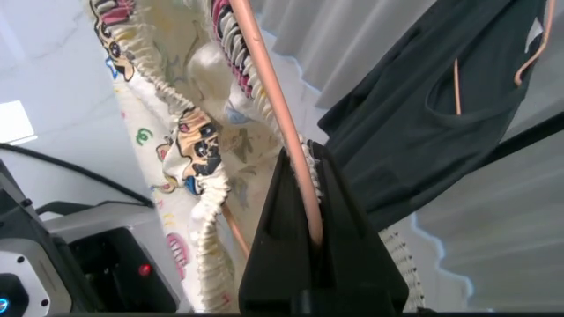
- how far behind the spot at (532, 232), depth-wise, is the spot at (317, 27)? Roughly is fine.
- 41 cm
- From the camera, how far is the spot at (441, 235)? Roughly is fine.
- 134 cm
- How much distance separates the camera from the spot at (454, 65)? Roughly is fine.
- 42 cm
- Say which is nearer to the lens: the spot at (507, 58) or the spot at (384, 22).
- the spot at (507, 58)
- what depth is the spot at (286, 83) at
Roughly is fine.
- 156 cm
